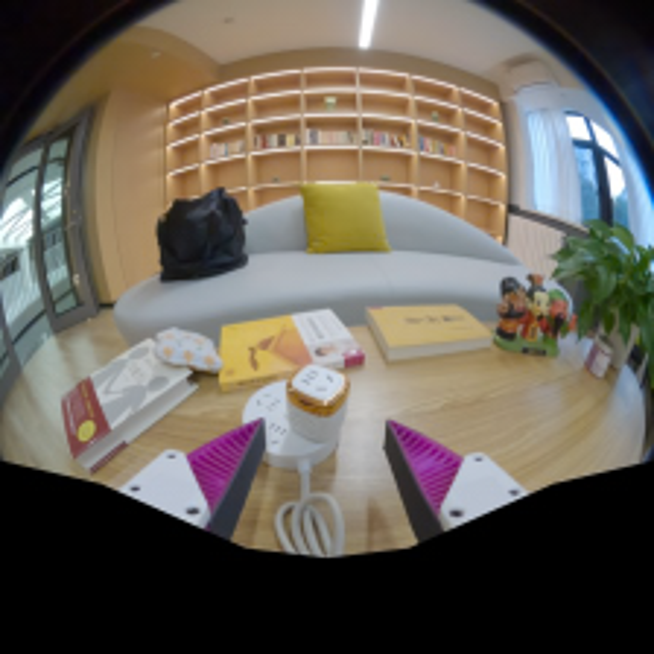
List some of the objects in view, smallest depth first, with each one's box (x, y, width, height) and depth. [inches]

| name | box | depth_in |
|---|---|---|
| white power strip | [120, 450, 90, 78] | 2.7 |
| white power strip | [438, 453, 90, 75] | 2.7 |
| white power strip | [242, 380, 97, 90] | 8.1 |
| patterned cloth pouch | [155, 327, 67, 47] | 11.5 |
| yellow book | [219, 309, 146, 82] | 13.9 |
| colorful cartoon figurine | [493, 274, 82, 82] | 14.1 |
| yellow book | [368, 304, 125, 58] | 15.2 |
| black bag | [158, 187, 90, 93] | 30.4 |
| yellow pillow | [301, 184, 90, 70] | 43.9 |
| gray sofa | [114, 193, 414, 152] | 47.3 |

